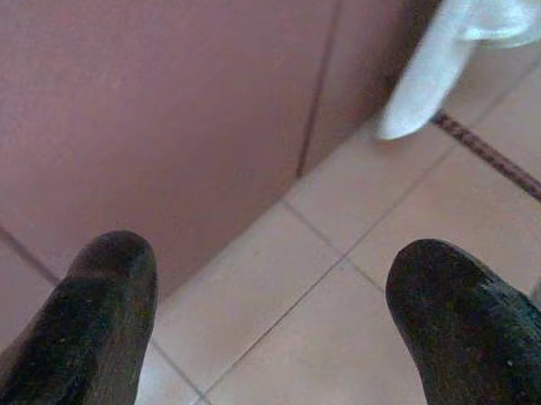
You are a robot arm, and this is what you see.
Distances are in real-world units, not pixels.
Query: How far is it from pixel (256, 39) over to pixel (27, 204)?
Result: 21.7 centimeters.
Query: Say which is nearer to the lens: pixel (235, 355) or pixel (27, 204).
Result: Pixel (27, 204).
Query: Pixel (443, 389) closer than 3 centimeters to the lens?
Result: Nope.
